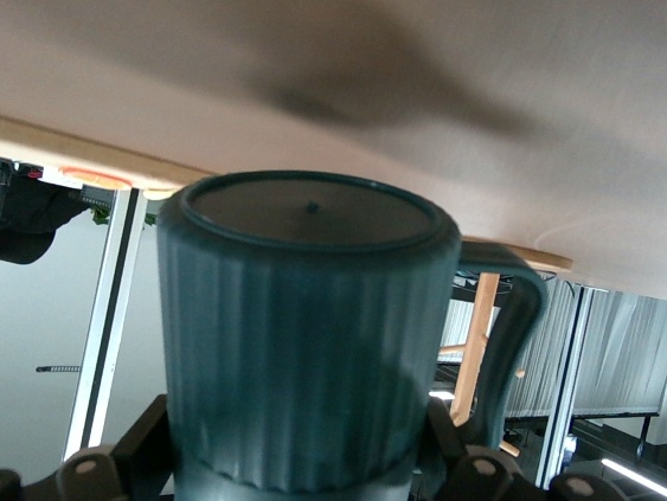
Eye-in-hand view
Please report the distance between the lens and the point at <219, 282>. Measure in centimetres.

9.1 cm.

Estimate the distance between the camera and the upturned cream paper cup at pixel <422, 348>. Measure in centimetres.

Upturned cream paper cup not visible.

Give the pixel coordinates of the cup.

<306, 342>

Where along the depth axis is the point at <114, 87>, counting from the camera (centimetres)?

15.6 cm.

